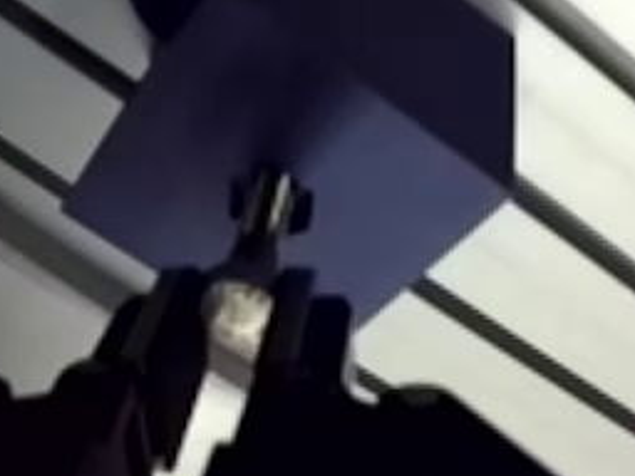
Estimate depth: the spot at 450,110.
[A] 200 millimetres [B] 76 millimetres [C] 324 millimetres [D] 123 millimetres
A
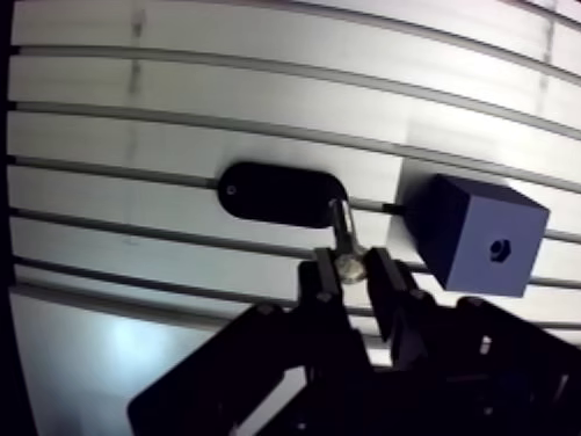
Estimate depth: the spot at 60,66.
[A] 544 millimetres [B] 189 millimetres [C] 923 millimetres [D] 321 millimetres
D
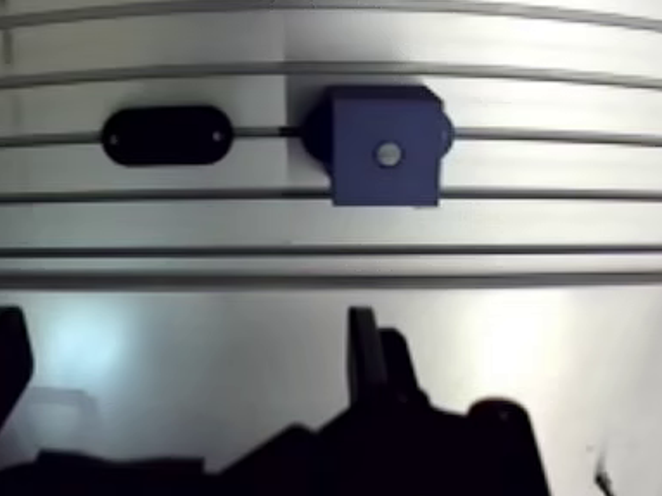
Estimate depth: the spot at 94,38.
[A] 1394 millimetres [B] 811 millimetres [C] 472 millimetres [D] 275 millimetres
C
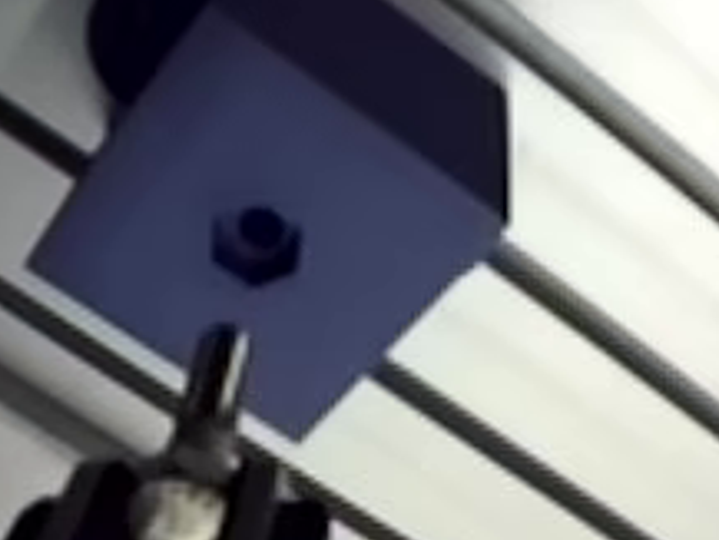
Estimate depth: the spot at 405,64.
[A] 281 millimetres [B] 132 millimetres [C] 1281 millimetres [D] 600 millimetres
A
